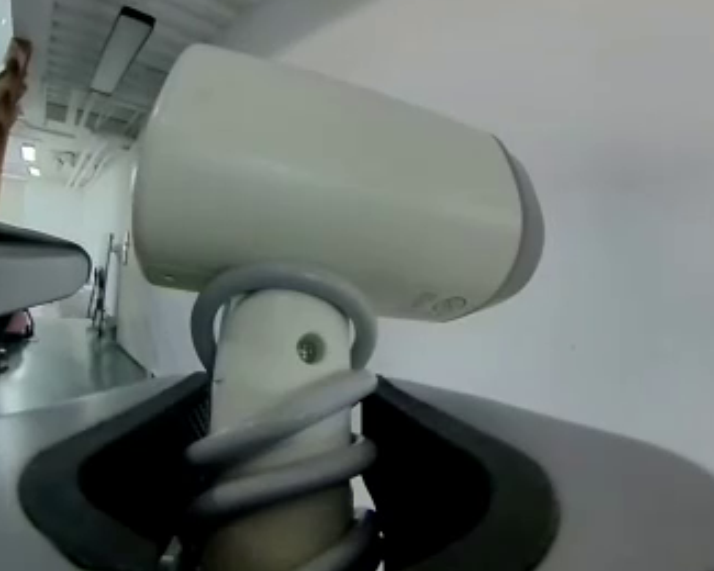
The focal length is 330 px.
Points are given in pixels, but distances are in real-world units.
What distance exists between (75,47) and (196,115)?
2.845m

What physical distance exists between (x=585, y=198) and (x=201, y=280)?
0.686 m

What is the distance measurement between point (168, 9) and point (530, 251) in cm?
226.5

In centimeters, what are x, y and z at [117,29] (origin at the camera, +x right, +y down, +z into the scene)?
(-118.9, -129.1, 109.5)

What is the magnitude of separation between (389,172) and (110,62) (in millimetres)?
2341

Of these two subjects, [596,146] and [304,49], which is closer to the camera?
[596,146]

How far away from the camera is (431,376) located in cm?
78.0

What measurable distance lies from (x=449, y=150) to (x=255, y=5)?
1977 mm

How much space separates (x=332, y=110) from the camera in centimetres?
9.3

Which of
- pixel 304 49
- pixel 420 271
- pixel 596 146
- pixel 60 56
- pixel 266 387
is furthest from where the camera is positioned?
pixel 60 56

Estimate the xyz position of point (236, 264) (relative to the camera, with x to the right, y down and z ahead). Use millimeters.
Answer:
(-35, -6, 93)

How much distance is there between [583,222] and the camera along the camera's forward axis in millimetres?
572

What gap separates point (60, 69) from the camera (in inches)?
64.85

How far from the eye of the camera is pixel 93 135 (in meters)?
2.652

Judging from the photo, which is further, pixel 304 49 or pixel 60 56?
pixel 60 56

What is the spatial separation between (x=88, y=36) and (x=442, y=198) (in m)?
2.701

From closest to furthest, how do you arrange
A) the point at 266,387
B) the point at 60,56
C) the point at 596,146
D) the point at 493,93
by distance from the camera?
the point at 266,387
the point at 596,146
the point at 493,93
the point at 60,56

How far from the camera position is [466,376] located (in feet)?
2.373

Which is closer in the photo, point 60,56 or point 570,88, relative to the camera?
point 570,88

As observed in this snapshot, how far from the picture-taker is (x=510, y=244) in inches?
4.64

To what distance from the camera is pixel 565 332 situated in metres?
0.598

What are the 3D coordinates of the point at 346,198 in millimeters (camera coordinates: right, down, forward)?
(-3, -25, 94)

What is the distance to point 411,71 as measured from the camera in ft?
2.612
